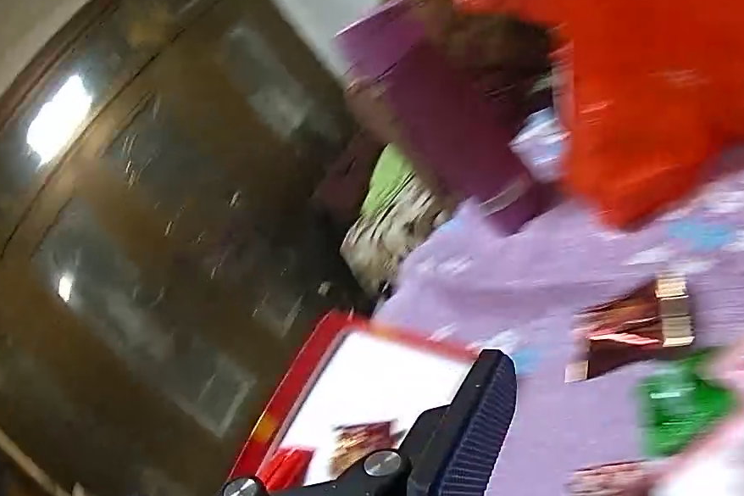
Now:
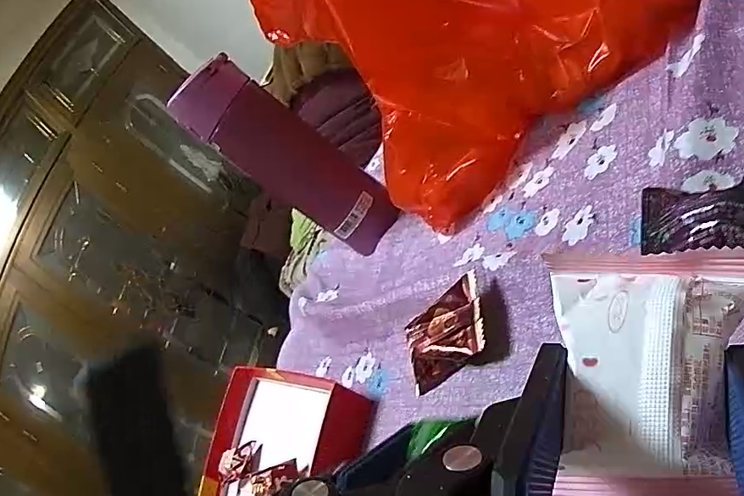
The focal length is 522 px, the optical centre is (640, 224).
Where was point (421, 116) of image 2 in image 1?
[622, 114]
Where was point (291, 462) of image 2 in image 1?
[388, 423]
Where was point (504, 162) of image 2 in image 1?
[689, 176]
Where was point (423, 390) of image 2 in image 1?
[591, 374]
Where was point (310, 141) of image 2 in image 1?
[474, 112]
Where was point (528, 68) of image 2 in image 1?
[734, 93]
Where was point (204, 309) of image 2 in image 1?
[255, 250]
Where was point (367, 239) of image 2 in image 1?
[511, 221]
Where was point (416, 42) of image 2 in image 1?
[637, 41]
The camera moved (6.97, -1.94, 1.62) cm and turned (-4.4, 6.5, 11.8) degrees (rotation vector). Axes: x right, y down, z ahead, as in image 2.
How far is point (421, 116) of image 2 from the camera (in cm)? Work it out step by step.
Match in image 1: (622, 114)
Lens distortion: too large to triangulate
Depth by eye ≈ 28.6 cm
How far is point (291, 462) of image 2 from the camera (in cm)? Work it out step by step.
Match in image 1: (388, 423)
Lens distortion: too large to triangulate
Depth by eye ≈ 27.1 cm
